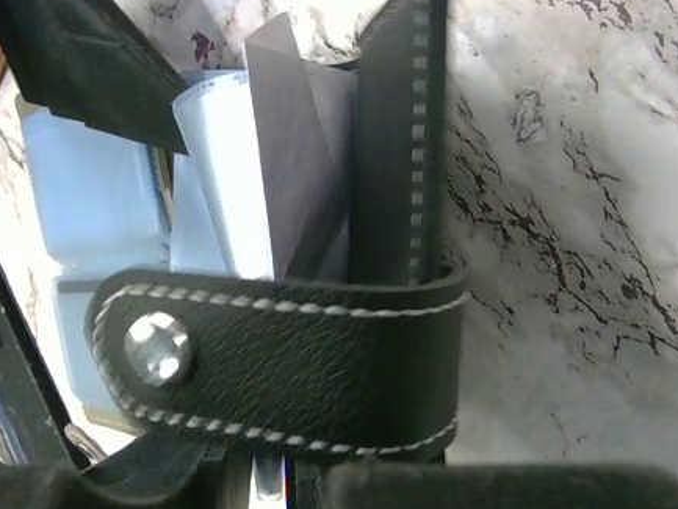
| the point at [46, 55] distance to camera | 6.8 inches |
| depth reading for the metal snap at [158, 351] | 3.0 inches |
| camera range to the point at [520, 190] | 5.7 inches |
| distance the point at [57, 187] to the metal snap at [158, 351] | 8.3 inches |
| range the point at [46, 55] to the point at [650, 165] | 6.3 inches |
| lens-to-point at [100, 182] distance | 9.3 inches |
